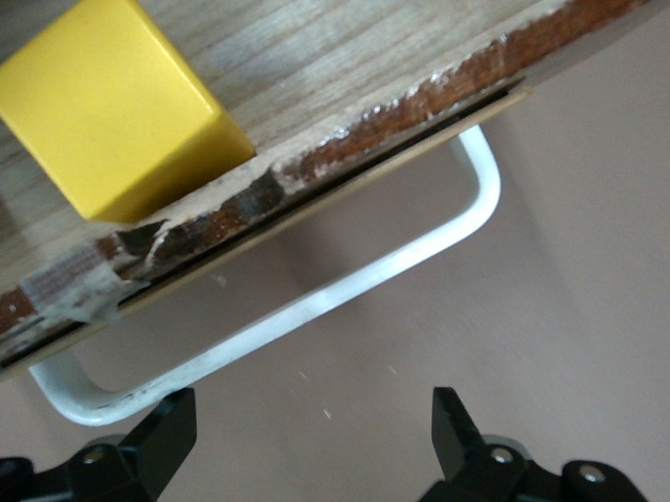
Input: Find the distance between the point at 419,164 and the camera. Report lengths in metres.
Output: 0.279 m
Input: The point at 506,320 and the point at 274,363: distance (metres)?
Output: 0.162 m
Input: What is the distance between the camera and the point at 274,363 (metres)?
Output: 0.283 m
